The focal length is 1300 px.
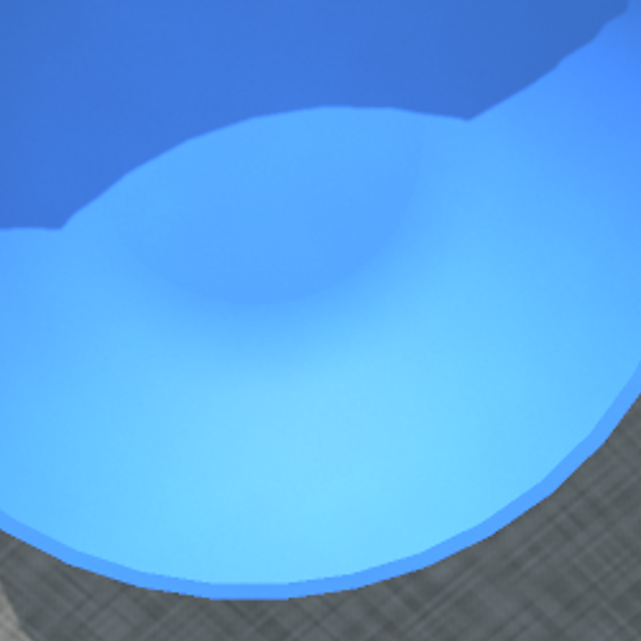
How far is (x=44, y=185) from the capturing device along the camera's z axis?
236 mm

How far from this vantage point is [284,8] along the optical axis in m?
0.227

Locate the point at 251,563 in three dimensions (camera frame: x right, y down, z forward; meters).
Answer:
(-0.012, 0.042, 0.231)

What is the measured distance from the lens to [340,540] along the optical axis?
0.233 m

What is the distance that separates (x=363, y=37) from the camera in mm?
229

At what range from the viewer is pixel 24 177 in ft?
0.766

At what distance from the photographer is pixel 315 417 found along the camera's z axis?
0.245 m

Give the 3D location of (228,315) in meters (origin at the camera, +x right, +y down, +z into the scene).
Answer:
(-0.018, -0.001, 0.247)

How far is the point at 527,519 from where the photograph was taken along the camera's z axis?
0.270 metres

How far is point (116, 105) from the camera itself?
232 millimetres
